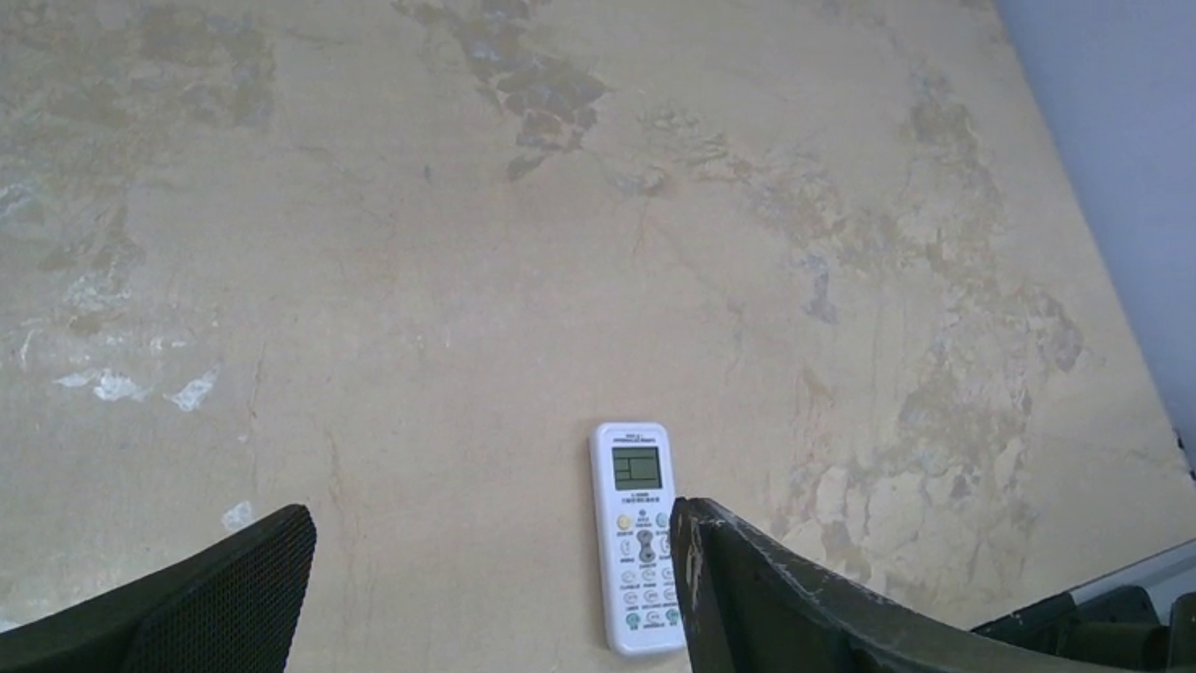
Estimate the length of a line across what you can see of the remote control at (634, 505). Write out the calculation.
Physical size ≈ 12.9 cm
Endpoints: (628, 423), (647, 653)
Apparent size = √((647 − 628)² + (653 − 423)²) = 231 px
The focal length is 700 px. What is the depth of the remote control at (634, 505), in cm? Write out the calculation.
Distance from the camera = focal length × physical size ÷ apparent size = 700 × 12.9 ÷ 231 = 39.1 cm
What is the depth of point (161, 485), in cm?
34.5
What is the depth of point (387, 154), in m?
0.432
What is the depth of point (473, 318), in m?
0.424
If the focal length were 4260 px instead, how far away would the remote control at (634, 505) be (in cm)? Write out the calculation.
Distance from the camera = focal length × physical size ÷ apparent size = 4260 × 12.9 ÷ 231 = 237.9 cm
